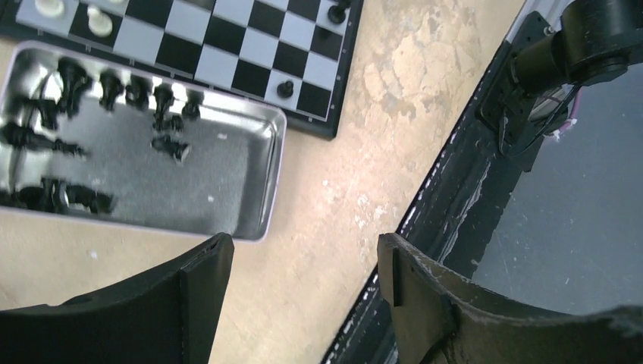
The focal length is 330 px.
From where the picture was taken, the surface at (72, 82) is about 0.253 metres away.
The depth of the surface at (579, 290) is 0.446 metres.
The surface at (128, 92) lies at roughly 0.263 metres from the camera.
